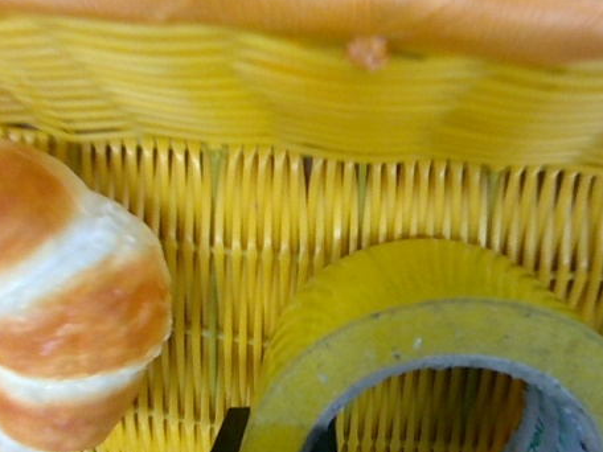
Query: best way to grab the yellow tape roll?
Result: Pinch the ring wall with one finger in the hole and the other on the outside.
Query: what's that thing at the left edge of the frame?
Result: a croissant or bread roll
Query: Determine whether the croissant located at (29, 288) or pixel (324, 134) is closer to the camera.
Result: The croissant located at (29, 288) is the nearer one.
Query: Quick one: the tape located at (451, 340) or pixel (583, 147), which is farther out from the camera?
Result: Pixel (583, 147).
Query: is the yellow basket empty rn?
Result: No, it has a couple of items in it.
